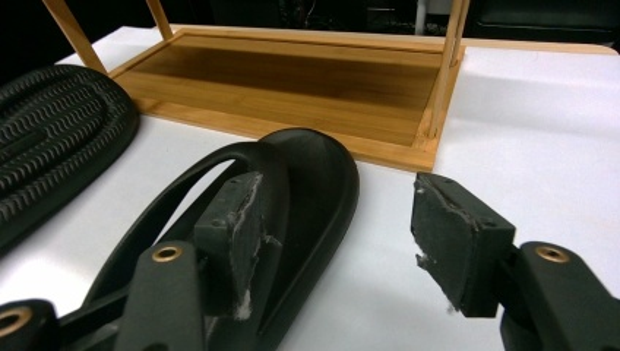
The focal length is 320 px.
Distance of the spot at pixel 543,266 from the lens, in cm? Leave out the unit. 6.2
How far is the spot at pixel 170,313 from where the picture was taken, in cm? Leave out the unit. 5.3
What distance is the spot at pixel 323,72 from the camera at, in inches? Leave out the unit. 15.4
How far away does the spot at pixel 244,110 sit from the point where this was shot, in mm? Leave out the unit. 351
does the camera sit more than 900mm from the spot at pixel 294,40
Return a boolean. false
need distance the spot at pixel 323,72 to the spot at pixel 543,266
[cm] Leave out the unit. 36.0
